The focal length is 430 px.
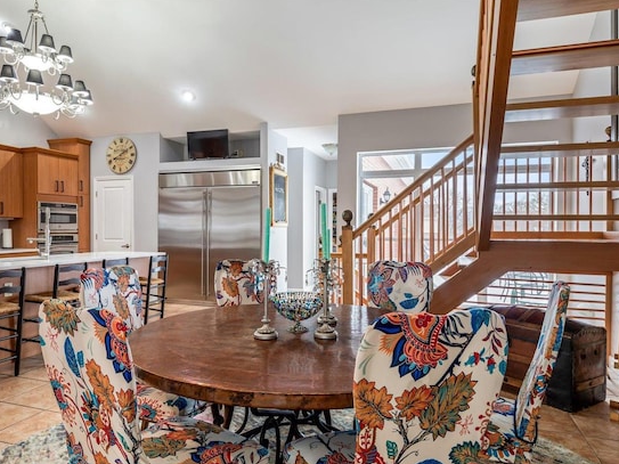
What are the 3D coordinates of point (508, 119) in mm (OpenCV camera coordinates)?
(1070, -607, 2363)

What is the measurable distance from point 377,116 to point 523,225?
222 cm

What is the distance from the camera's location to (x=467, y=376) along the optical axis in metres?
0.98

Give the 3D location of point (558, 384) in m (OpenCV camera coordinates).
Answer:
(1.63, 1.00, 2.88)

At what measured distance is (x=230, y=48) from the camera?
4939 millimetres

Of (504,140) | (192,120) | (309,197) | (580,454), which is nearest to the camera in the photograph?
(580,454)

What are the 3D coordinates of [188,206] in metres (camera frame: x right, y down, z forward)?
(-1.89, -0.39, 6.57)

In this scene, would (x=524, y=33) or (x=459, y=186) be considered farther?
(x=459, y=186)

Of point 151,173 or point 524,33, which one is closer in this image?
point 524,33

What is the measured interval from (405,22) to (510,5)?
3.01m

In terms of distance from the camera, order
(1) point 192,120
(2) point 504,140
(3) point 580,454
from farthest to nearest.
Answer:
(1) point 192,120
(2) point 504,140
(3) point 580,454

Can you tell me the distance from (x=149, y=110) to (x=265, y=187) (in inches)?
80.2

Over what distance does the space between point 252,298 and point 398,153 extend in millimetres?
3632

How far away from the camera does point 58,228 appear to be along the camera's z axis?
641 centimetres

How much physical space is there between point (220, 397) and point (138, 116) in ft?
20.0

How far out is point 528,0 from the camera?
5.32ft

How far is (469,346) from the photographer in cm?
96

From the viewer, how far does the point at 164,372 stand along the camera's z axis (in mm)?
1280

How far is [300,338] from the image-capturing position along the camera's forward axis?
5.68 feet

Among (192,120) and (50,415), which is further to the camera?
(192,120)

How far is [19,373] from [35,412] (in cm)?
96

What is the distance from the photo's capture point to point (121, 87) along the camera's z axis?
19.0ft

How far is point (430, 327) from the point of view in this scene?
93 cm
